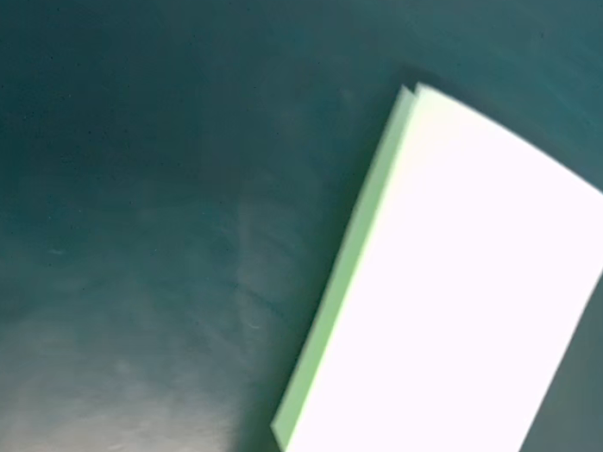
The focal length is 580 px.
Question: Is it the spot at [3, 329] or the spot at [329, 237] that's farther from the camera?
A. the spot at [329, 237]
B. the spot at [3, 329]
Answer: A

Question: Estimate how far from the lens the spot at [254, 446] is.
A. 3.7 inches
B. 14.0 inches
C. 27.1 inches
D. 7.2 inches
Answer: D

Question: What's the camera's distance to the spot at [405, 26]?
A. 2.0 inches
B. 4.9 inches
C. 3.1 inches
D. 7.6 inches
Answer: D

